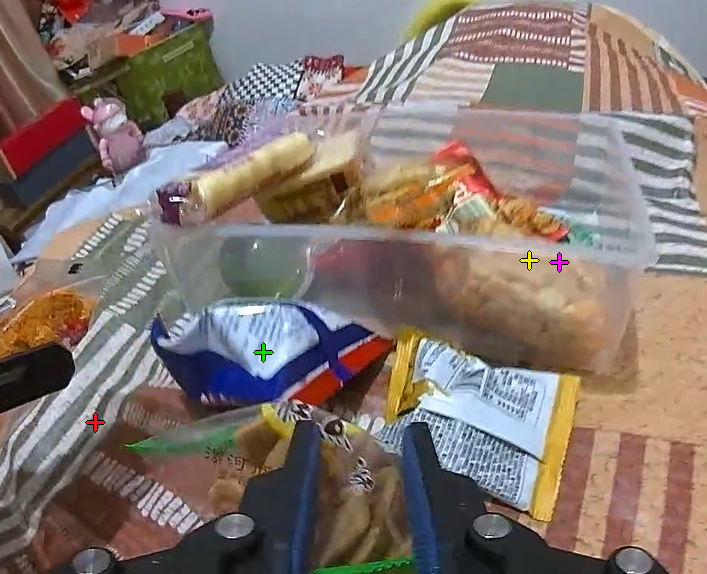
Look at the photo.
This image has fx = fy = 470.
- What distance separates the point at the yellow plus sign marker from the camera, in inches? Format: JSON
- {"answer_in": 7.0}
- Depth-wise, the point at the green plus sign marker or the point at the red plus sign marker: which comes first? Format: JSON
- {"answer": "point at the green plus sign marker"}
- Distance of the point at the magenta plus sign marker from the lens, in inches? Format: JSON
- {"answer_in": 6.8}
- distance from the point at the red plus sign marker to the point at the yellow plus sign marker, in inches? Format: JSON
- {"answer_in": 9.9}
